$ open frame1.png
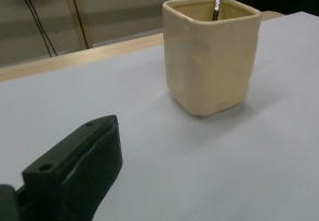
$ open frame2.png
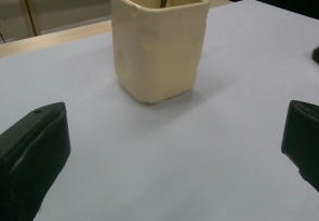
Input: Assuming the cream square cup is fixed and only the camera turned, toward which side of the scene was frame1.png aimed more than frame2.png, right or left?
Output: left
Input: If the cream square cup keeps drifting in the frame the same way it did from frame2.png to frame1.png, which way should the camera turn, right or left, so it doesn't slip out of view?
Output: right
